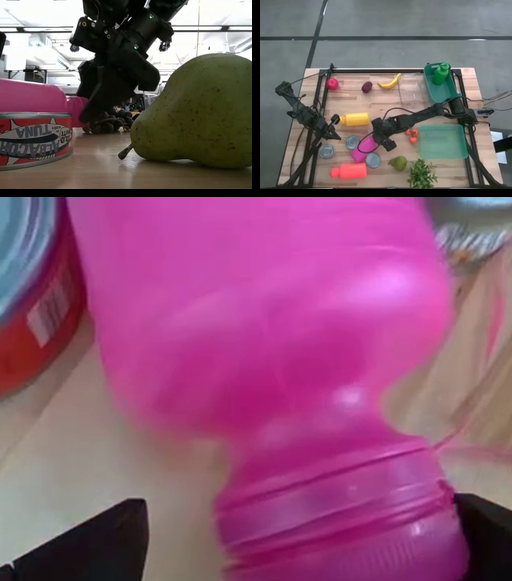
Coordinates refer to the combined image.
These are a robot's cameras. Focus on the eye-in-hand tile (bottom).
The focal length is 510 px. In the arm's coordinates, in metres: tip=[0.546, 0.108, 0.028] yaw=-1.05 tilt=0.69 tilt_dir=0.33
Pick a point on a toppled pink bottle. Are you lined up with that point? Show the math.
Toppled pink bottle: pixel (266, 332)
Where the gripper would land if it went straight down: (313, 526)
Offset right in the image ≈ -0.014 m
Offset up in the image ≈ 0.029 m
Image right, in the arm's axes = (cos(yaw), sin(yaw)) = (cos(-1.05), sin(-1.05)) = (0.498, -0.867)
Image up, in the arm's axes = (-sin(yaw), cos(yaw)) = (0.867, 0.498)
Move = offset right · image right + offset up · image up = -0.014 · (0.498, -0.867) + 0.029 · (0.867, 0.498) = (0.018, 0.027) m
Goal = tip + move = (0.546, 0.108) + (0.018, 0.027) = (0.564, 0.135) m
Length of the move = √(0.018² + 0.027²) = 0.032 m
Lined up (within 0.02 m)? 0.032 ≥ 0.02, so no
